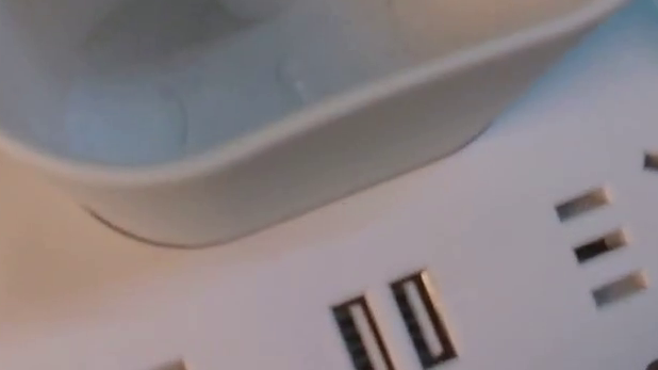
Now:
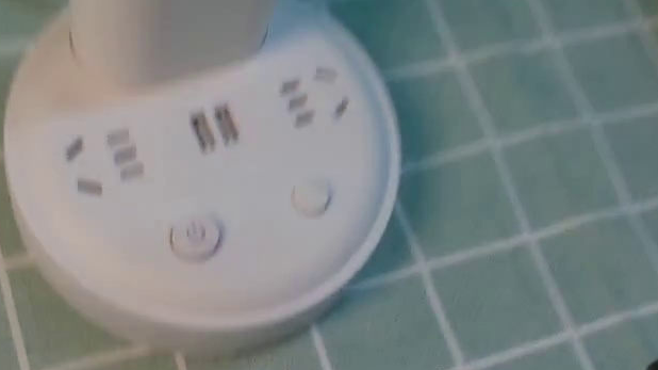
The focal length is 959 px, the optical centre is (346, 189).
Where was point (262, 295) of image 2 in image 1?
out of view
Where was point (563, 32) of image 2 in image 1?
out of view
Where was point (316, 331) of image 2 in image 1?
out of view
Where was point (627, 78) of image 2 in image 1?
out of view
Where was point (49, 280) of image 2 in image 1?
out of view
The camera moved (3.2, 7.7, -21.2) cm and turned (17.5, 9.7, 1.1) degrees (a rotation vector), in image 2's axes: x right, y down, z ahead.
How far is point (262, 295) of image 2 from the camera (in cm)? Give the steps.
Same point in image 1: out of view, so can't triangulate
Estimated depth ~ 29.4 cm
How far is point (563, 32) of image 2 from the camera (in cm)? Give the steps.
Same point in image 1: out of view, so can't triangulate
Estimated depth ~ 39.0 cm
